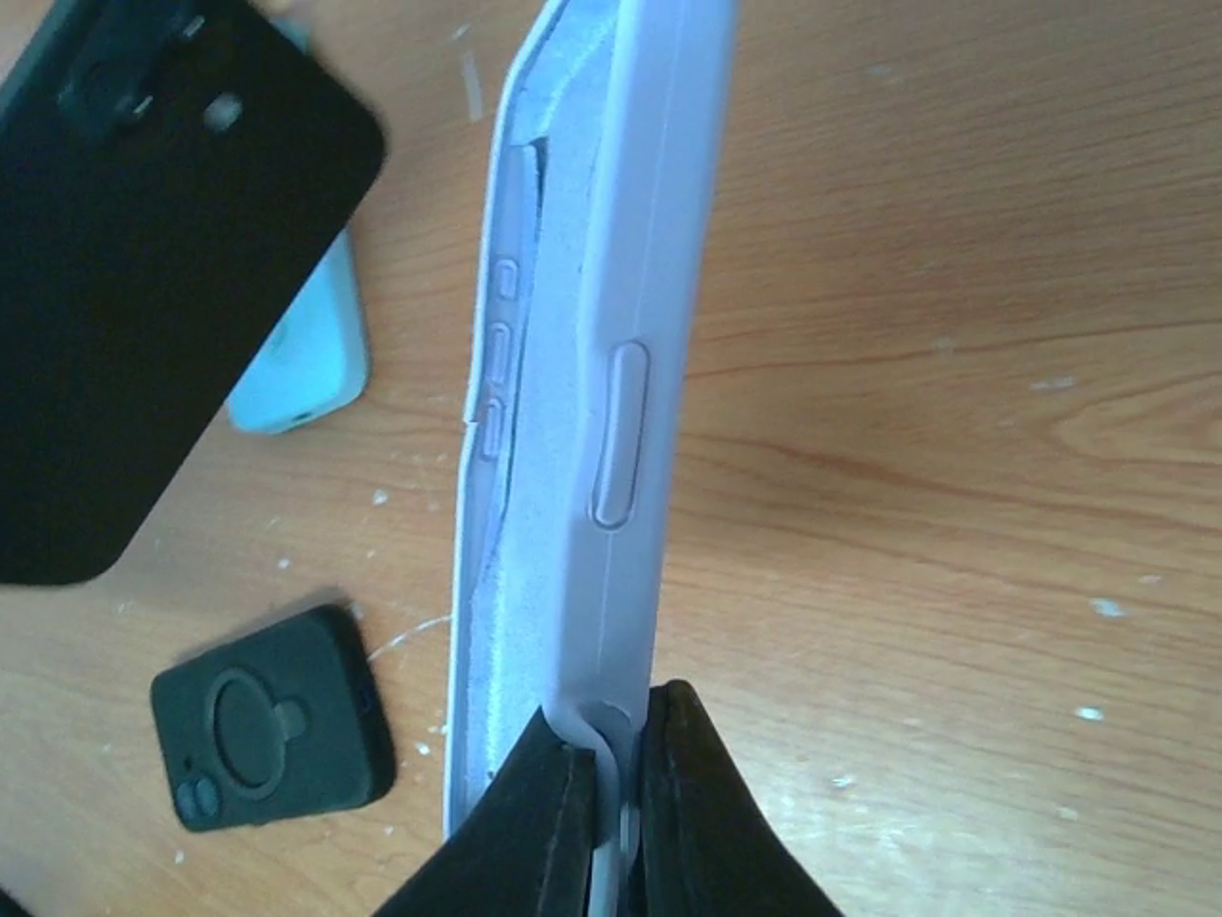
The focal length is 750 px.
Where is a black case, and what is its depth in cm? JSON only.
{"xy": [273, 730], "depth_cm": 29.6}
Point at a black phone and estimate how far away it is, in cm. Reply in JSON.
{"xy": [188, 161], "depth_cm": 15.3}
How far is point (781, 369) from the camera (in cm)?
19.0
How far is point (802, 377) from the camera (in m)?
0.187
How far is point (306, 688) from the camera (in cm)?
28.4
